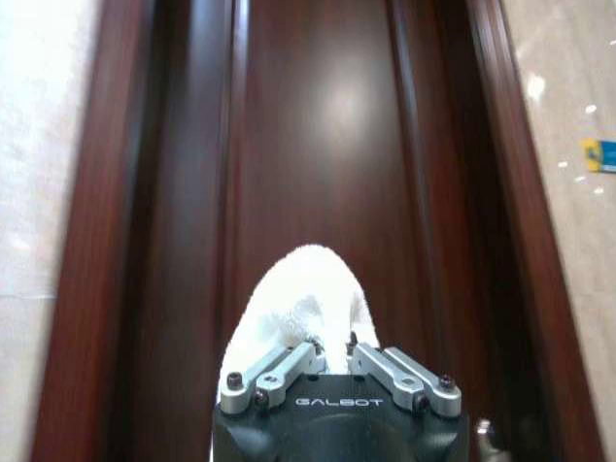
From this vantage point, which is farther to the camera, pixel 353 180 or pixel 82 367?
pixel 353 180

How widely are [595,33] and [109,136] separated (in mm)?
1186

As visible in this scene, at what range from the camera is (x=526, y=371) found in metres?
0.574

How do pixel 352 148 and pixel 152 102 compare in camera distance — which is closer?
pixel 152 102

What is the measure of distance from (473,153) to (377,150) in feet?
0.715

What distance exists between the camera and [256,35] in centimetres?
76.9

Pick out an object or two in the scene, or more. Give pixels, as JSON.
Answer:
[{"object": "towel", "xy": [301, 300]}]

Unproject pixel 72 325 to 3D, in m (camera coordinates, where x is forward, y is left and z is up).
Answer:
(0.428, 0.318, -0.096)

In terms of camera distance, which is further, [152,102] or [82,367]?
[152,102]

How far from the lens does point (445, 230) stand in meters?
0.694

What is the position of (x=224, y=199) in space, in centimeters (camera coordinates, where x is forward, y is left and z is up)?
(64.4, 16.8, 4.8)

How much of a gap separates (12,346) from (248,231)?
364mm

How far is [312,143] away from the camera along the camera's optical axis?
28.00 inches

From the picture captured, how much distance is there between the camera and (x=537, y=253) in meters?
0.595

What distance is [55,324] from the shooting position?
0.427 meters

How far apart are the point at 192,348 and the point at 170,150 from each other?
0.975 feet

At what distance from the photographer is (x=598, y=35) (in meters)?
0.846

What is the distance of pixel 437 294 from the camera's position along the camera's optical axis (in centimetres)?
65.7
